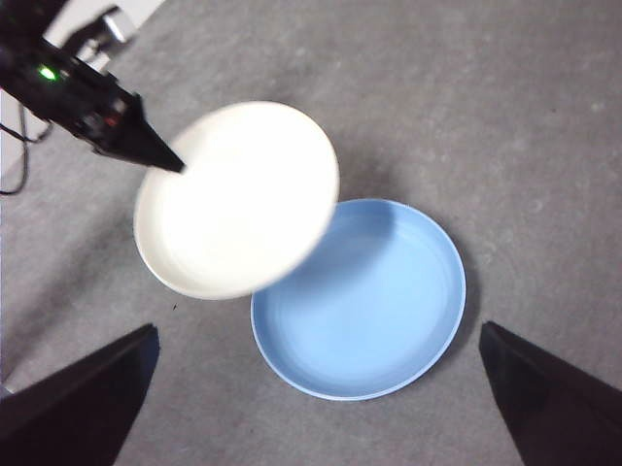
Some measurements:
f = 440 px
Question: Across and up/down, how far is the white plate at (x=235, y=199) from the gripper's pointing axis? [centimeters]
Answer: 7.9 cm to the left, 4.9 cm down

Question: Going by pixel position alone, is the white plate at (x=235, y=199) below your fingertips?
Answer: no

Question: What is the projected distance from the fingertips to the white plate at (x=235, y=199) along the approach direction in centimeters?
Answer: roughly 29.1 cm

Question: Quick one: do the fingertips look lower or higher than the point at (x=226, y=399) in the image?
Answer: higher

